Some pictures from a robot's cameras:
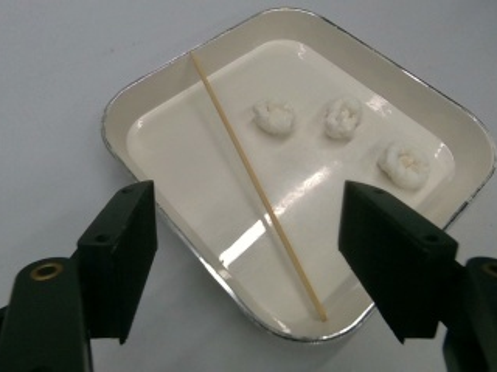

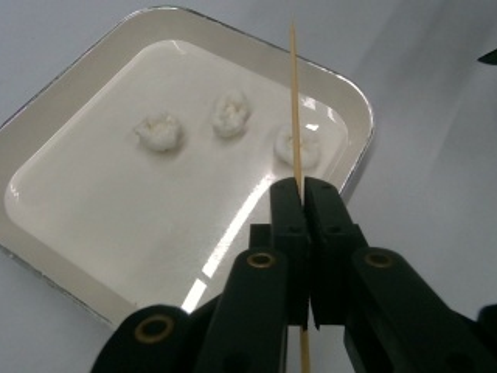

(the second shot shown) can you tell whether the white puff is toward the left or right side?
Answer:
left
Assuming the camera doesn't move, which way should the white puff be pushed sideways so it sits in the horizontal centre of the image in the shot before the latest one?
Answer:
left
